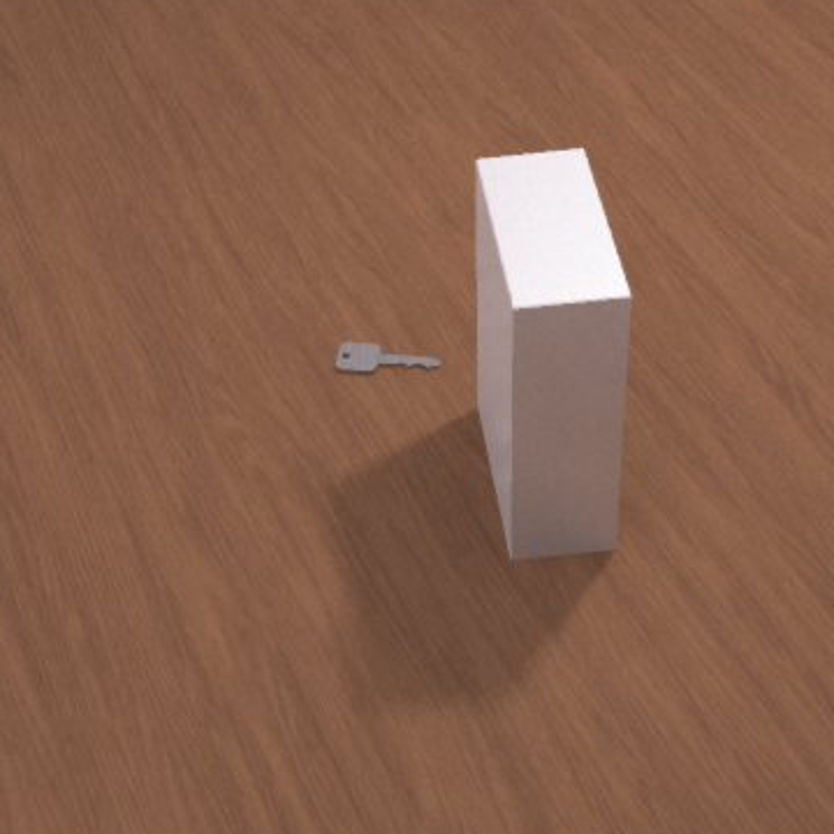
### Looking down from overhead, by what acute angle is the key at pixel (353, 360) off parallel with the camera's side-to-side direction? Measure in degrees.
9

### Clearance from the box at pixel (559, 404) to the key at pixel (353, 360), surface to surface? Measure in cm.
3.6

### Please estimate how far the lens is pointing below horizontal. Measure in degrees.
42

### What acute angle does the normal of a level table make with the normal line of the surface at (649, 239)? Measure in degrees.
0

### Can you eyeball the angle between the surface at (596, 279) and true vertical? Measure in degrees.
90

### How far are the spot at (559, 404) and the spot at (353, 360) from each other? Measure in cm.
19.5

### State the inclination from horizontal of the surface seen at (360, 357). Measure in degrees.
1

